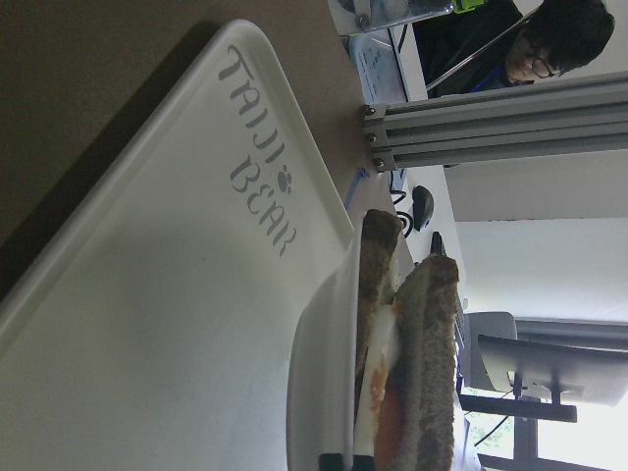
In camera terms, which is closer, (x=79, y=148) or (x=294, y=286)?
(x=79, y=148)

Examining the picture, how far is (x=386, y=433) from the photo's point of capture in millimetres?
166

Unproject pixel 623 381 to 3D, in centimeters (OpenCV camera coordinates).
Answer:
(67.6, 31.3, 99.2)

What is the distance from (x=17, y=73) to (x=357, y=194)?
1.070 feet

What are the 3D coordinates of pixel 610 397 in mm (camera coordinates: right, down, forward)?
(711, 384, 1089)

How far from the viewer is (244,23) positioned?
10.37 inches

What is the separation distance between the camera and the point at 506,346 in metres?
1.05

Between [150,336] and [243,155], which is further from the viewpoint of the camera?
[243,155]

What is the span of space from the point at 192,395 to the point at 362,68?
1.932 ft

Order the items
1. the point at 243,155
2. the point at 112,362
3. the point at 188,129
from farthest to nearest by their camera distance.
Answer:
1. the point at 243,155
2. the point at 188,129
3. the point at 112,362

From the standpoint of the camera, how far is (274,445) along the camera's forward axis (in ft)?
0.98

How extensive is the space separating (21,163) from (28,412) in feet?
0.28

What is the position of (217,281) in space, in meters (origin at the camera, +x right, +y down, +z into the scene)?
(-0.054, 0.024, 0.253)

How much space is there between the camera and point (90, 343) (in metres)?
0.18

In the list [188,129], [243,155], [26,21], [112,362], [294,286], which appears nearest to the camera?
[26,21]

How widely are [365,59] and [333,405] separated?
652mm

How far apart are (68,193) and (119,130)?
38 millimetres

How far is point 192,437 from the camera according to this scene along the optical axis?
23.0 centimetres

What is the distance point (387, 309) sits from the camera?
0.615ft

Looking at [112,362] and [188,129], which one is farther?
[188,129]

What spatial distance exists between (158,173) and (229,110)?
7.1cm

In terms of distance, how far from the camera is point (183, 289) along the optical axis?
22.9 centimetres

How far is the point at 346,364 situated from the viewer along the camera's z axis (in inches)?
6.23
